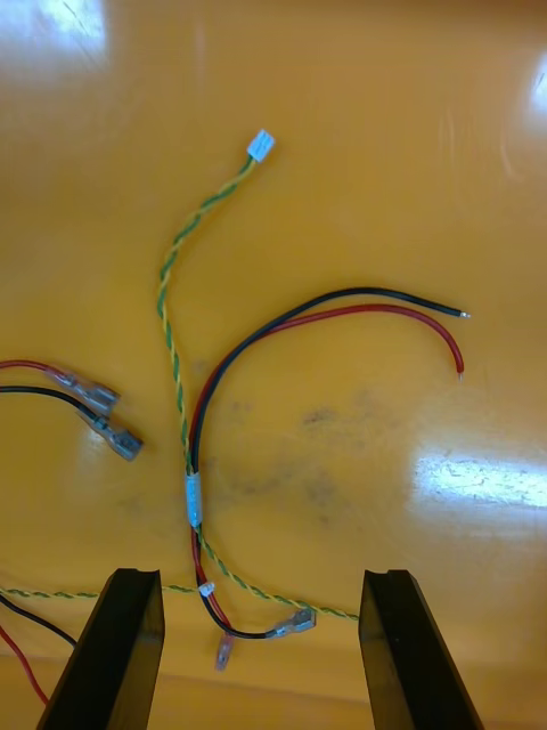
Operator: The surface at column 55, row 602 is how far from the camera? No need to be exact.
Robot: 18 cm
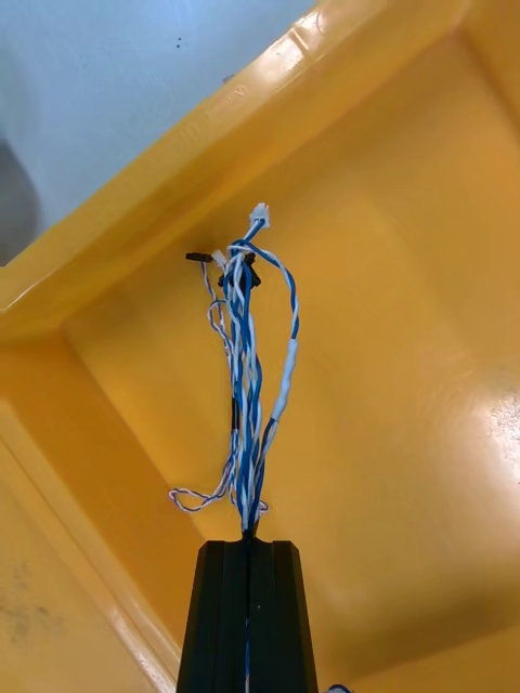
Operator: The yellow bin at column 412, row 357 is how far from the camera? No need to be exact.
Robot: 23 cm
